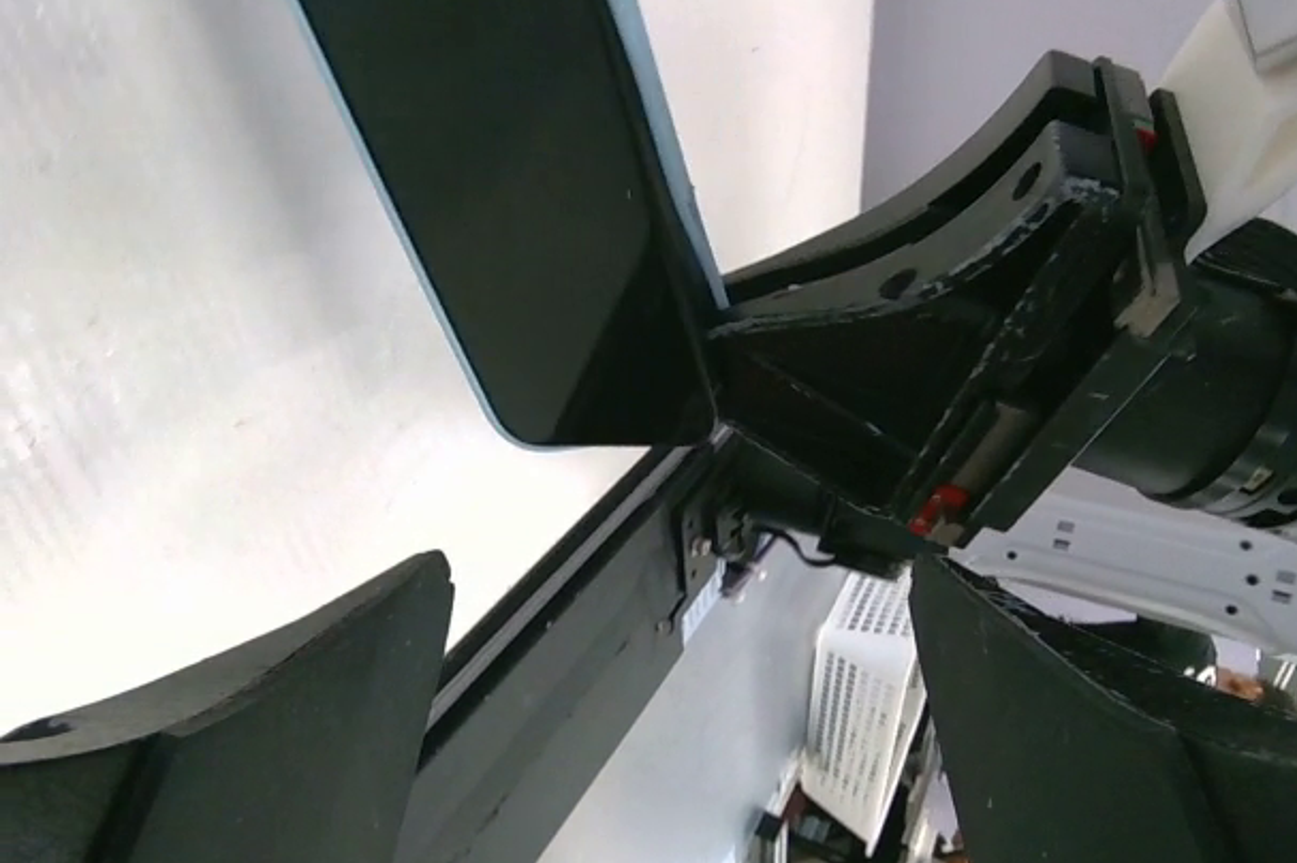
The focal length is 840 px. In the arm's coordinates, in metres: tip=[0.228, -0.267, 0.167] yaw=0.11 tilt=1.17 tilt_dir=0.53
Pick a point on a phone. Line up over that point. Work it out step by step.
Phone: at (535, 204)
Where the gripper would land: (143, 424)
Error right in the picture ≈ 0.053 m
Error up in the picture ≈ 0.050 m
Picture right, in the arm's axes = (cos(yaw), sin(yaw)) = (cos(0.11), sin(0.11)) = (0.994, 0.110)
Picture up, in the arm's axes = (-sin(yaw), cos(yaw)) = (-0.110, 0.994)
Move = error right × picture right + error up × picture up = 0.053 × (0.994, 0.110) + 0.050 × (-0.110, 0.994) = (0.047, 0.056) m
New position = tip + move = (0.228, -0.267) + (0.047, 0.056) = (0.275, -0.211) m
Distance to move = √(0.047² + 0.056²) = 0.073 m
Lined up before moving (within 0.02 m)? 0.073 ≥ 0.02, so no
